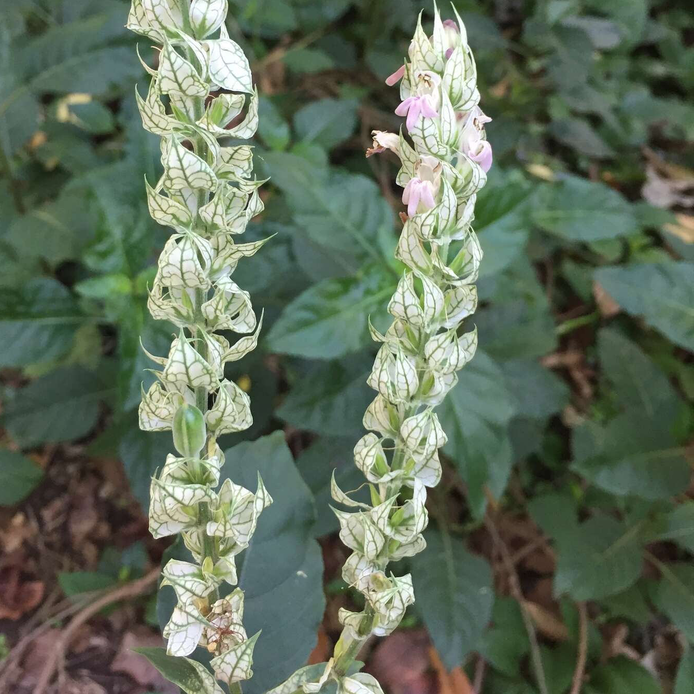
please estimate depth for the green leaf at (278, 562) 0.201 metres
